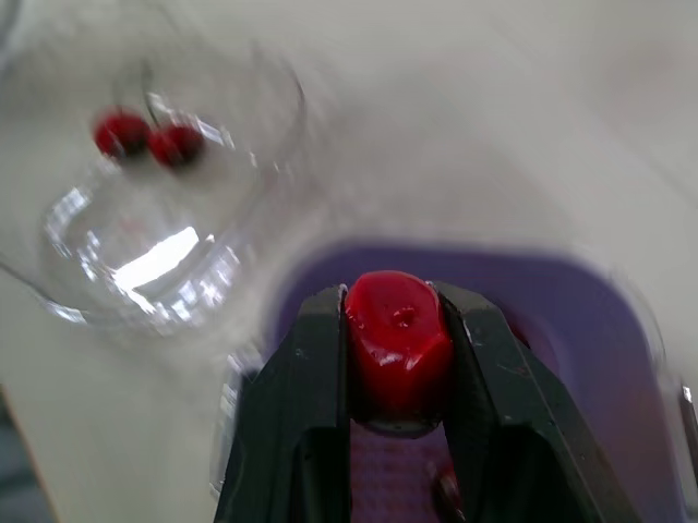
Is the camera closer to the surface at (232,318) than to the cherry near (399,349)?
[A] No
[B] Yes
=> A
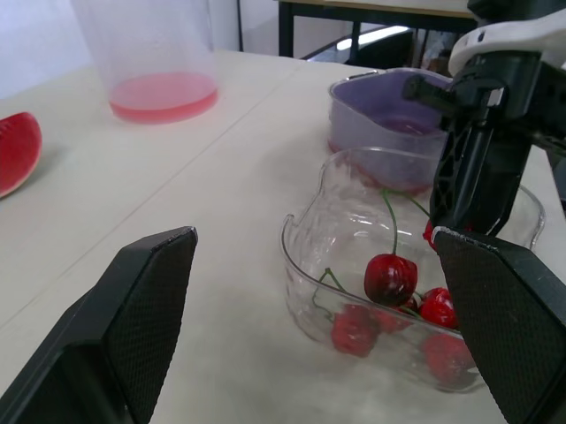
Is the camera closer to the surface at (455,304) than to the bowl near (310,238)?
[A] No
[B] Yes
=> B
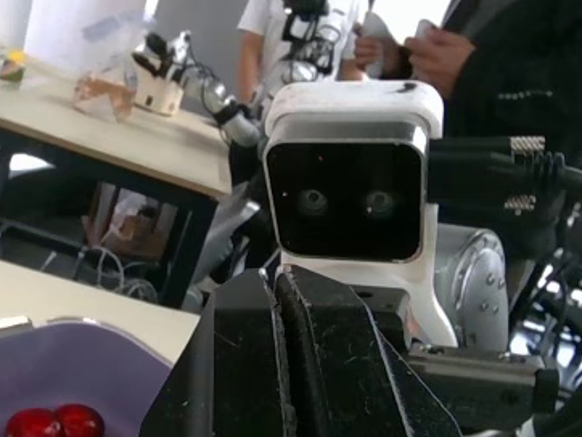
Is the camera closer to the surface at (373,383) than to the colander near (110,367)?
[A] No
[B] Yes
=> B
